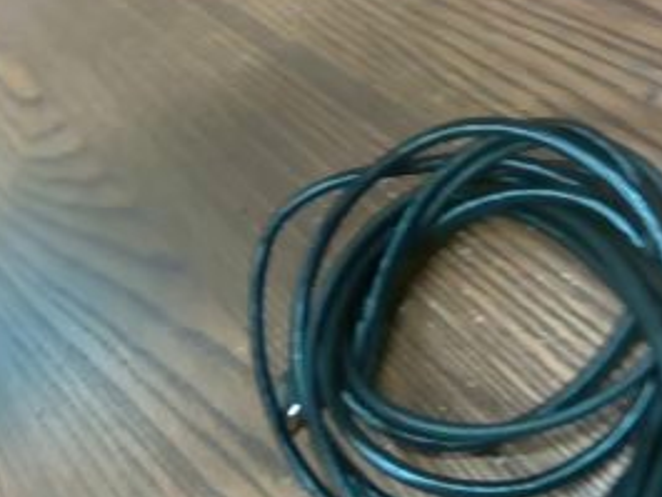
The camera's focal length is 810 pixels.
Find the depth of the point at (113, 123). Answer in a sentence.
The photo places the point at (113, 123) at a depth of 37.5 cm.
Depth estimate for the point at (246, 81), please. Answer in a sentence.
The estimated depth of the point at (246, 81) from the camera is 32.7 cm.
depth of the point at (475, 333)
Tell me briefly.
The point at (475, 333) is at a depth of 22.4 cm.
